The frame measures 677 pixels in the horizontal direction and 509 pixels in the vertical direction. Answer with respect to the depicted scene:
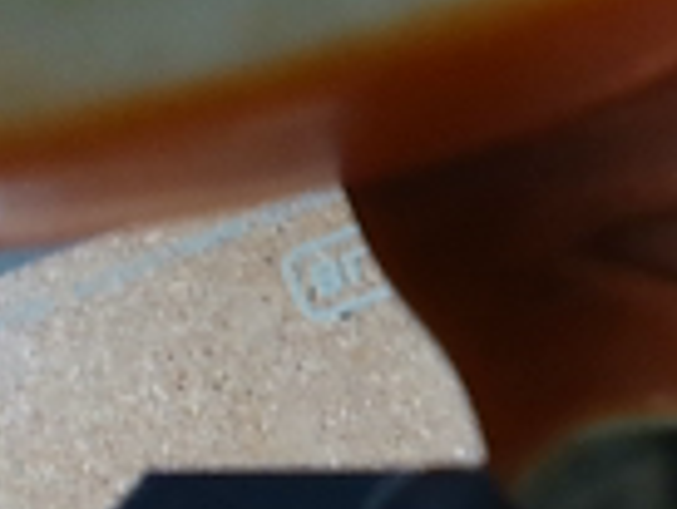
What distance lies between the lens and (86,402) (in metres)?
0.269

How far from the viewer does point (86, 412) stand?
0.269 meters

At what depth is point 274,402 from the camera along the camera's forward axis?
0.269 m

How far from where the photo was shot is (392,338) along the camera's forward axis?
26.7 cm

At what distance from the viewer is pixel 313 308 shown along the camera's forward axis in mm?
266

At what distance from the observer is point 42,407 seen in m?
0.269

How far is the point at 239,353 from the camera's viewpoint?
267 millimetres

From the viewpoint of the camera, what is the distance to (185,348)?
26.7 centimetres
